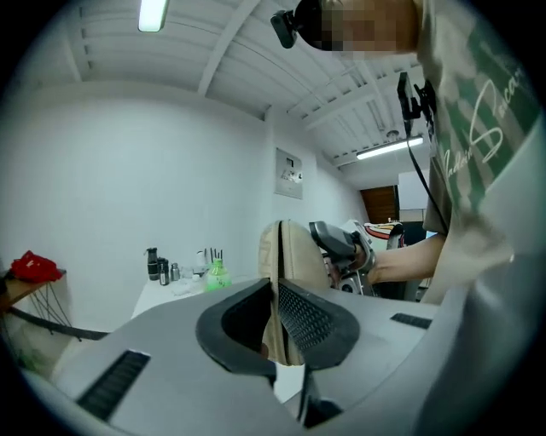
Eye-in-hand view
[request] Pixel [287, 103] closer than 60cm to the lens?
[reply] no
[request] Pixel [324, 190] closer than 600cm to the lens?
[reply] yes
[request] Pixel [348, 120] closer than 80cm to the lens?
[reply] no
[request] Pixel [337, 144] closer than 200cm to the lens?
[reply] no
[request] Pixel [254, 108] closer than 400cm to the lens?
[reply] yes
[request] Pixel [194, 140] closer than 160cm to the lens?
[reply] yes
